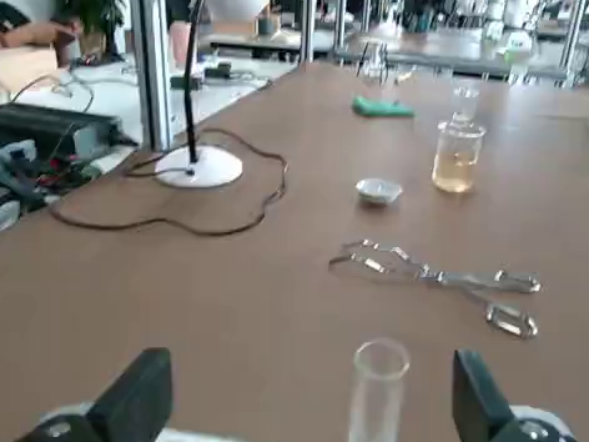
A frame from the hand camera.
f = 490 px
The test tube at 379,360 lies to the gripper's right.
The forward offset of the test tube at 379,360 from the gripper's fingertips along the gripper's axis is 0.8 cm.
